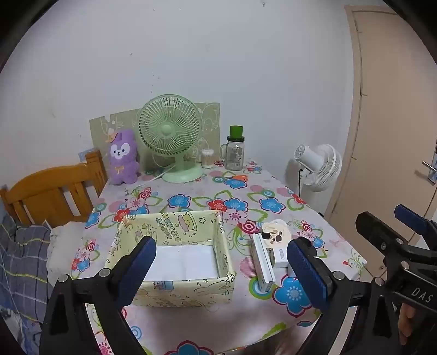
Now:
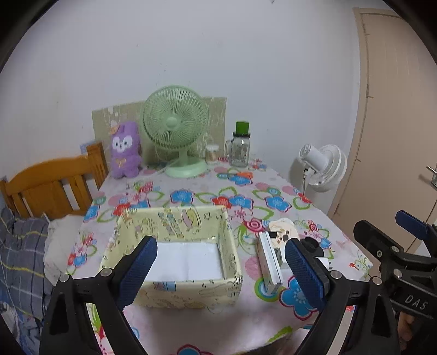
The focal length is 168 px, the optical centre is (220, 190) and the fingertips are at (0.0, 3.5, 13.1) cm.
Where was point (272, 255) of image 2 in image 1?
[264, 255]
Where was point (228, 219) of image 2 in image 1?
[222, 222]
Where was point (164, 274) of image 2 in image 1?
[163, 275]
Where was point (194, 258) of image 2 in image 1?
[190, 259]
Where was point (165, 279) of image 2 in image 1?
[163, 279]
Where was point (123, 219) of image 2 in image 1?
[123, 225]
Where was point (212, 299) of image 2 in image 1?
[208, 297]
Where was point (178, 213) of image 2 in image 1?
[175, 218]
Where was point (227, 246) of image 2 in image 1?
[221, 247]
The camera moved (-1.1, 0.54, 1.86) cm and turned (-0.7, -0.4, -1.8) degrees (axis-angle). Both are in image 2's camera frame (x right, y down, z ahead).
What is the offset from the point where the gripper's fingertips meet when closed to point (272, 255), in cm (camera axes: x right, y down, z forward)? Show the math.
In image 1: (264, 255)
Lens distortion: small
Corrected for the turn = (264, 255) rotated by (0.7, 0.4, 1.8) degrees = (263, 254)
Disparity in x = 263 − 272 = -9 px, too small to triangulate
Depth ≈ 27.6 cm
Right of the camera ≈ 9.3 cm
Down from the camera ≈ 11.5 cm
Offset = (right, down, depth) − fingertips = (9.3, 11.5, 27.6) − (0.0, 3.5, 13.1) = (9.3, 8.0, 14.5) cm
If I closed now, would that point be between the fingertips? no
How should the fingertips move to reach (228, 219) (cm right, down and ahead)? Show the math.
In image 1: (222, 222)
Lens distortion: small
Corrected for the turn = (222, 222) rotated by (0.7, 0.4, 1.8) degrees = (222, 220)
Disparity in x = 222 − 228 = -6 px, too small to triangulate
Depth ≈ 27.4 cm
Right of the camera = (x − centre x) × depth ÷ focal length = (228 − 220) × 27.4 ÷ 168 = 1.3 cm
Down from the camera = (y − centre y) × depth ÷ focal length = (219 − 190) × 27.4 ÷ 168 = 4.7 cm
Offset = (right, down, depth) − fingertips = (1.3, 4.7, 27.4) − (0.0, 3.5, 13.1) = (1.3, 1.2, 14.3) cm
If I closed now, would that point be between the fingertips? no
